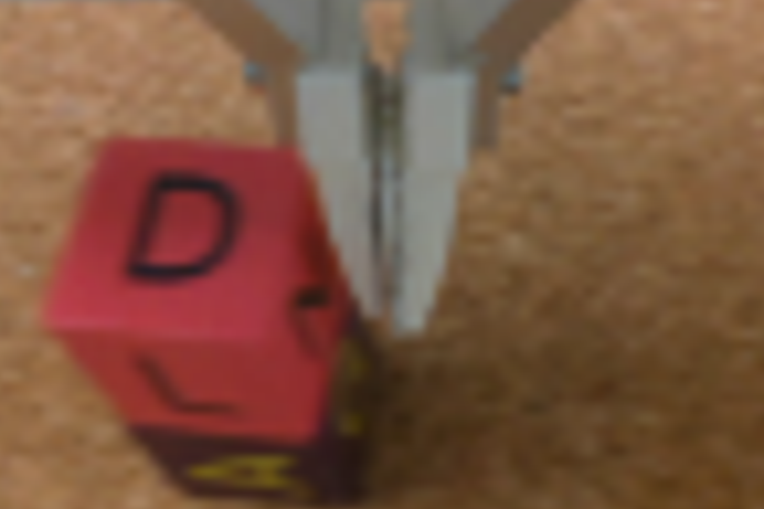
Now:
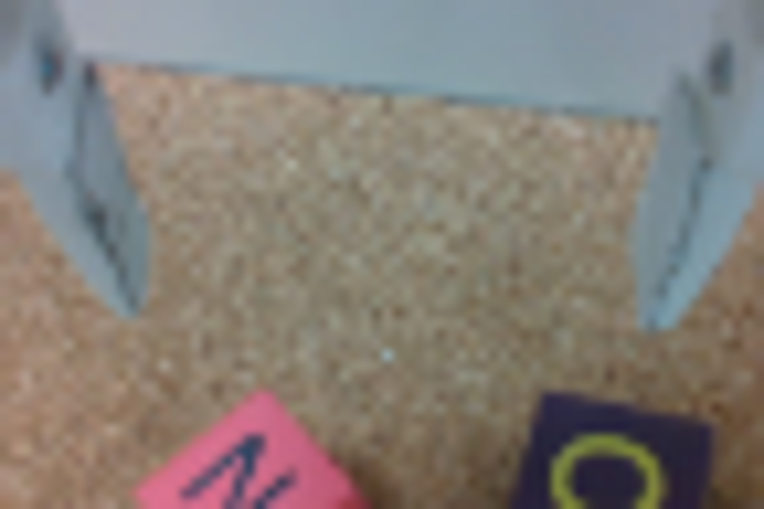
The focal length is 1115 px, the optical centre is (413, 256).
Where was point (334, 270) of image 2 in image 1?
out of view
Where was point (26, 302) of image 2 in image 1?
out of view
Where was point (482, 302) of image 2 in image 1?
hidden
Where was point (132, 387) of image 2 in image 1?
out of view
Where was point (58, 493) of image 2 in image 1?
out of view
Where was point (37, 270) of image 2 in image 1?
out of view
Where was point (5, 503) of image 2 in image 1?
out of view
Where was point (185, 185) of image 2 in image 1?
out of view
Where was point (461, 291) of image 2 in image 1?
hidden
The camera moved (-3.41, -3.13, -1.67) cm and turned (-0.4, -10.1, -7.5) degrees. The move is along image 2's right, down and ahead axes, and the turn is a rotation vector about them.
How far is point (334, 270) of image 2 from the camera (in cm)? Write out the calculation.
In image 1: out of view, so can't triangulate
Estimated depth ≈ 29.0 cm
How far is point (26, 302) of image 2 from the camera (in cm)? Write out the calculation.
In image 1: out of view, so can't triangulate
Estimated depth ≈ 30.0 cm
